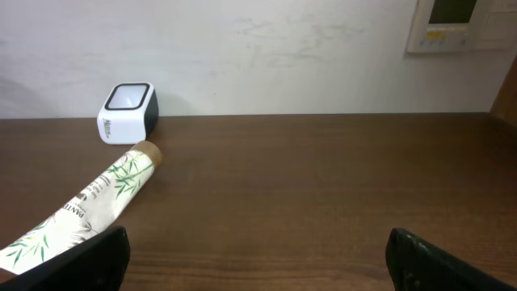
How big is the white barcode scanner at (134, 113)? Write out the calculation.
Physical size ≈ 11.7 cm
Edges: (98, 115), (158, 112)
Apparent size = √((158 − 98)² + (115 − 112)²) = 60 px
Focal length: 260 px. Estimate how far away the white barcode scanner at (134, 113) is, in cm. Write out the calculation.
Distance = focal length × physical size / apparent size = 260 × 11.7 / 60 = 50.7 cm
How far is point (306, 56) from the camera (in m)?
0.570
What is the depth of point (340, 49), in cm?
56.3
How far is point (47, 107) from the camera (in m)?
0.625
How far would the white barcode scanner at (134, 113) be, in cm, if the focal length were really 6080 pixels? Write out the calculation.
Distance = focal length × physical size / apparent size = 6080 × 11.7 / 60 = 1185.6 cm
